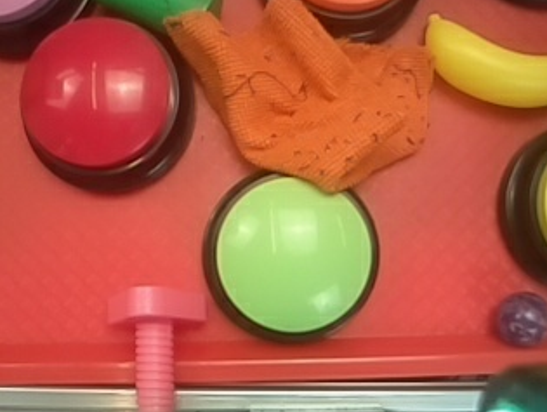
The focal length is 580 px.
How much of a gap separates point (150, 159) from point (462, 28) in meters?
0.168

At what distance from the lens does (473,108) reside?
307 millimetres

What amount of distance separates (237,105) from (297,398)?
5.65 inches

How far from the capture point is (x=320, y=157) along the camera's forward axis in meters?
0.249

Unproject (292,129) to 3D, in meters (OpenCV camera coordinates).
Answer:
(0.009, -0.035, 0.269)

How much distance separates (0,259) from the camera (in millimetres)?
288

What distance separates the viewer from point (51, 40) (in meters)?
0.270

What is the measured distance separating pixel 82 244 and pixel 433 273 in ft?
0.594

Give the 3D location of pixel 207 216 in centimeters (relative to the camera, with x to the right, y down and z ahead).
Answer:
(-3.4, 0.5, 29.4)

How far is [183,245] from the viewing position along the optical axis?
0.292 metres

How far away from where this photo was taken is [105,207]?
0.293 meters

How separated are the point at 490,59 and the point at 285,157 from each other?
0.381ft

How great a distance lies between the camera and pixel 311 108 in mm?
276

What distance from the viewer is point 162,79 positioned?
26.9 cm

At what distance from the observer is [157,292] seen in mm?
252

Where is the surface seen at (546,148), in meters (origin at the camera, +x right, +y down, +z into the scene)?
(0.135, -0.029, 0.286)

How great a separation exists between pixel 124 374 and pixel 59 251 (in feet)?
0.235

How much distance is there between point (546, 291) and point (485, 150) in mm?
81
